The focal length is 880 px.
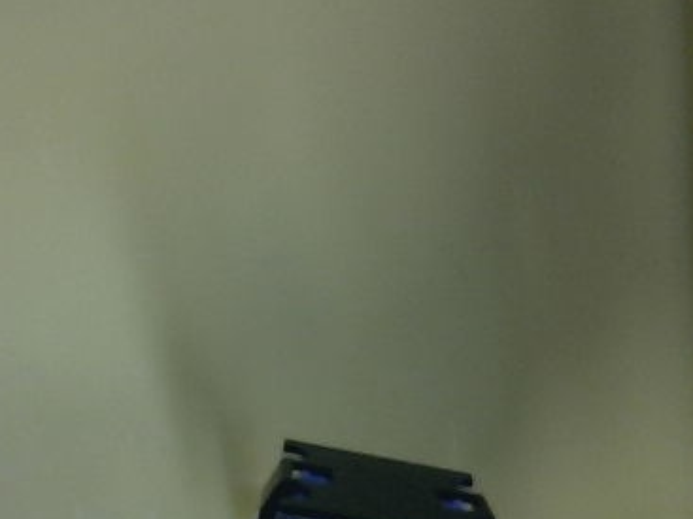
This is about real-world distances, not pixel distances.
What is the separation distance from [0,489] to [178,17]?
0.096 m

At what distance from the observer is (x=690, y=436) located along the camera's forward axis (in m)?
0.199

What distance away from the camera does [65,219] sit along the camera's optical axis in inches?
6.38

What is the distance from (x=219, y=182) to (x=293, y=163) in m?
0.015

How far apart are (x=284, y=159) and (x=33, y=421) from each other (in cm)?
7.0

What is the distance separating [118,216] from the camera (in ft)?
0.539

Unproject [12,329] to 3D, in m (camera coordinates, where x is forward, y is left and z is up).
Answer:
(0.161, 0.063, -0.013)

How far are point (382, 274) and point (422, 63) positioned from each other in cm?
4.2

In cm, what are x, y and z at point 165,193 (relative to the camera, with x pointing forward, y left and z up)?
(16.6, 3.4, 1.3)

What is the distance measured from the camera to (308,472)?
5.17 inches

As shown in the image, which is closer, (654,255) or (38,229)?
(38,229)

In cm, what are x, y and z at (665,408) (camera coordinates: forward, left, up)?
(19.6, -6.9, -3.3)

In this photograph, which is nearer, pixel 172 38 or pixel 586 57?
pixel 172 38

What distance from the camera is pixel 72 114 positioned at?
161 millimetres

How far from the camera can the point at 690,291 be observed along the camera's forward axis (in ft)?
0.640

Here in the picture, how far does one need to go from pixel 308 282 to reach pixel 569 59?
0.068 m

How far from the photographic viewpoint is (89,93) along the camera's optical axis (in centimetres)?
16.1

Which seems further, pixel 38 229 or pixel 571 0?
pixel 571 0

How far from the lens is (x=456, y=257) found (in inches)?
7.15

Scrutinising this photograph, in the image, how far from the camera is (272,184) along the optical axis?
0.561 feet

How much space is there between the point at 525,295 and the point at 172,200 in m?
0.075
